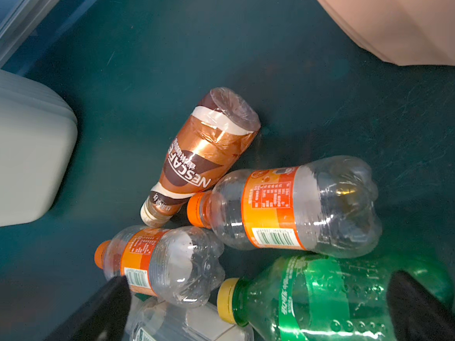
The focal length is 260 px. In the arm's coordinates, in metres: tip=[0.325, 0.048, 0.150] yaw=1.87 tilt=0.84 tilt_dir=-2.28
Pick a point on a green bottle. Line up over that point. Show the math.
Green bottle: at (314, 304)
Going straight down, the gripper lands at: (317, 250)
Error right in the picture ~ -0.002 m
Error up in the picture ~ -0.028 m
Picture right, in the arm's axes = (cos(yaw), sin(yaw)) = (cos(1.87), sin(1.87)) = (-0.295, 0.956)
Picture up, in the arm's axes = (-sin(yaw), cos(yaw)) = (-0.956, -0.295)
Move = error right * picture right + error up * picture up = -0.002 * (-0.295, 0.956) + (-0.028) * (-0.956, -0.295) = (0.027, 0.006) m
Goal = tip + move = (0.325, 0.048) + (0.027, 0.006) = (0.352, 0.054) m
Length of the move = sqrt(0.027**2 + 0.006**2) = 0.028 m
Already lined up (within 0.02 m)? 0.028 >= 0.02, so no
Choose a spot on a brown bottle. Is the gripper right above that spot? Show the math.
Brown bottle: at (217, 133)
Going straight down, the gripper lands at: (317, 250)
Error right in the picture ~ -0.073 m
Error up in the picture ~ 0.081 m
Picture right, in the arm's axes = (cos(yaw), sin(yaw)) = (cos(1.87), sin(1.87)) = (-0.295, 0.956)
Picture up, in the arm's axes = (-sin(yaw), cos(yaw)) = (-0.956, -0.295)
Move = error right * picture right + error up * picture up = -0.073 * (-0.295, 0.956) + 0.081 * (-0.956, -0.295) = (-0.056, -0.094) m
Goal = tip + move = (0.325, 0.048) + (-0.056, -0.094) = (0.269, -0.046) m
Length of the move = sqrt((-0.056)**2 + (-0.094)**2) = 0.109 m
Lined up (within 0.02 m)? 0.109 >= 0.02, so no
